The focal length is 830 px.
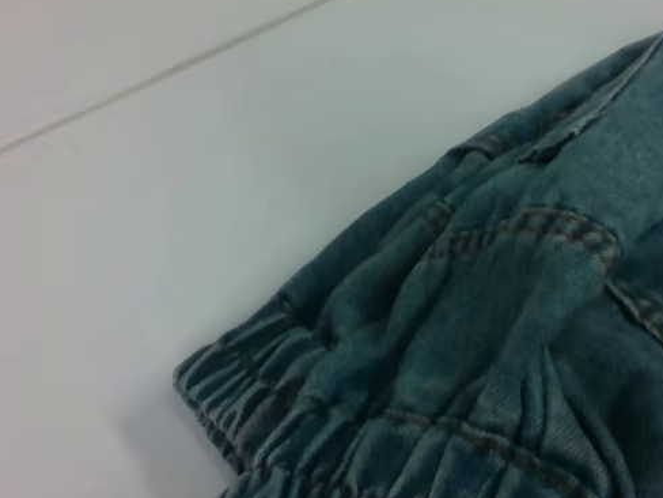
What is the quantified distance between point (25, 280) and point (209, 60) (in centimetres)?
11.8

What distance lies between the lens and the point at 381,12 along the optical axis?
35.0cm

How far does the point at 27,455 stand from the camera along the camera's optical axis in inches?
9.31

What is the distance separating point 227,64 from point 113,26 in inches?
2.21

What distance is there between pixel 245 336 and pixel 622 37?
199 mm

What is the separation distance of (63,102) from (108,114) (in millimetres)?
20

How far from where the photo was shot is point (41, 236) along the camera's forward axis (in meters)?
0.285

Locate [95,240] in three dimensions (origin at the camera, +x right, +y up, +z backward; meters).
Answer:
(-0.080, 0.003, -0.282)

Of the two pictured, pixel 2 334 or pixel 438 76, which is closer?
pixel 2 334

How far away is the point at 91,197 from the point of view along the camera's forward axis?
29.4 cm

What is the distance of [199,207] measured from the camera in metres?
0.288

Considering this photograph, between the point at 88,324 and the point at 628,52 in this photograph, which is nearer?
the point at 88,324

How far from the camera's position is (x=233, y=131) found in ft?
1.016

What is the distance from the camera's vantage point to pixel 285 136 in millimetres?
306

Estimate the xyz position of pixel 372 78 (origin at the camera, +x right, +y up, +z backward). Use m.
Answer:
(0.016, 0.067, -0.325)

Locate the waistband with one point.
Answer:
(318, 480)

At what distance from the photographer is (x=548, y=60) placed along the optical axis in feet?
1.075
